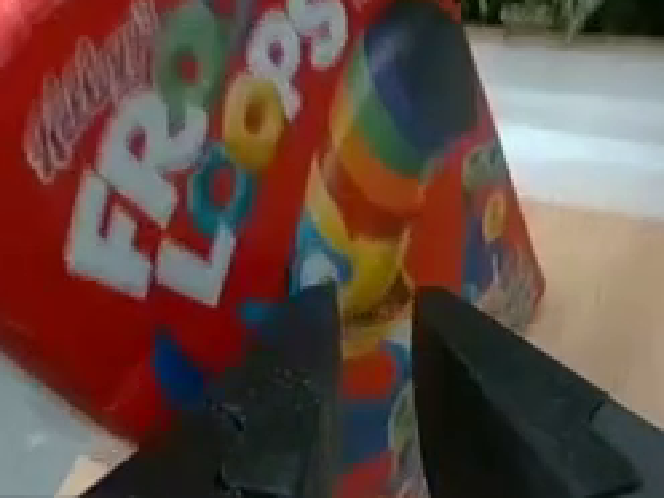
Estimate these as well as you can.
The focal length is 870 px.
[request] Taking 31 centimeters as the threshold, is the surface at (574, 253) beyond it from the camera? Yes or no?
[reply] no
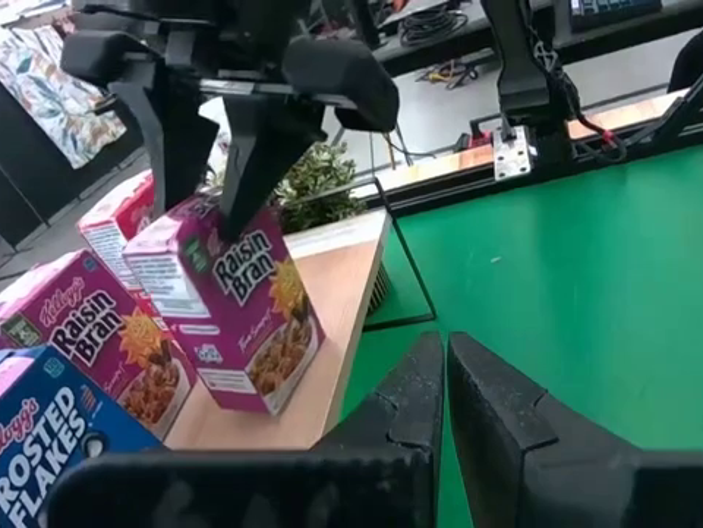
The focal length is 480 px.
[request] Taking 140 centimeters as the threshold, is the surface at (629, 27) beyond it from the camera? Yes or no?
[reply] no
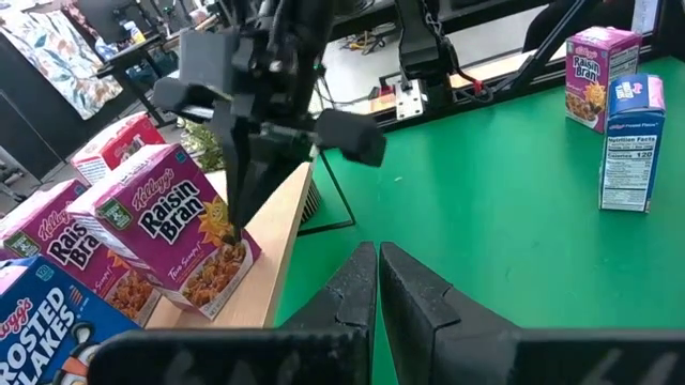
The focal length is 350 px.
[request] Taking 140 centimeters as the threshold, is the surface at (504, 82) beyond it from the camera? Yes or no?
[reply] no
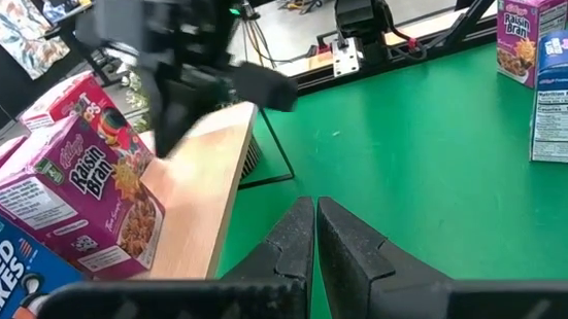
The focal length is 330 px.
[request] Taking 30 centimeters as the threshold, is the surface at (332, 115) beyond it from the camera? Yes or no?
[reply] yes
